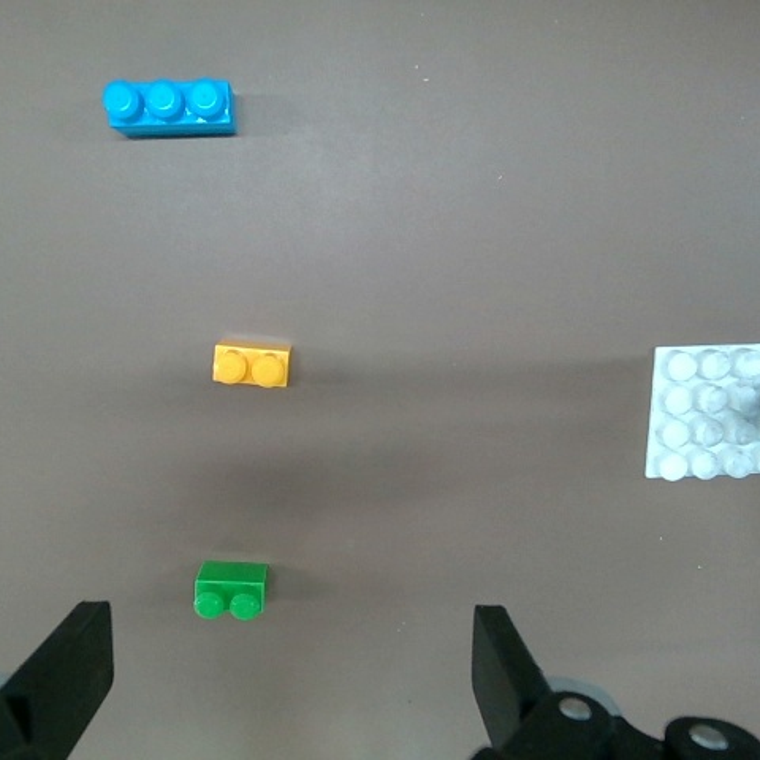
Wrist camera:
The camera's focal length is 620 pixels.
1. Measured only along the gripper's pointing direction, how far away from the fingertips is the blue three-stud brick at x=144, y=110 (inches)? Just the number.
12.9
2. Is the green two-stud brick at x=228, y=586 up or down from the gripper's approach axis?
down
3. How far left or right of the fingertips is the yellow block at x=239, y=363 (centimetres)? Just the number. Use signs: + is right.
-6.8
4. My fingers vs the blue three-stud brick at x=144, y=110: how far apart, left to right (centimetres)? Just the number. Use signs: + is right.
-13.6
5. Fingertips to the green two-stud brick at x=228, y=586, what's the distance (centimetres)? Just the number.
42.2
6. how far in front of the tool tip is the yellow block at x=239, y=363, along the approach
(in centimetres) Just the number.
35.0
